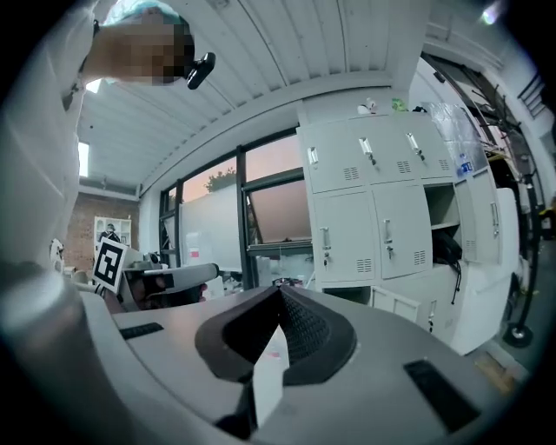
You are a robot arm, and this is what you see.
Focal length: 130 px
Which has the larger depth value, the spot at pixel column 397, row 177 or the spot at pixel column 176, row 190?
Answer: the spot at pixel column 176, row 190
the spot at pixel column 321, row 180 further than 120 centimeters from cam
Write 1 for yes and 0 for no.
Answer: 0
Distance of the spot at pixel column 329, row 186 from camera < 80 centimeters? Write 1 for yes and 0 for no.
Answer: 1
Tell me how far into the scene the spot at pixel column 174, row 282 sits, measured from the camera. Roughly is fine.
Answer: 14 centimeters
distance from camera to the spot at pixel column 281, row 274? Roughly is fine.
Answer: 162 centimeters
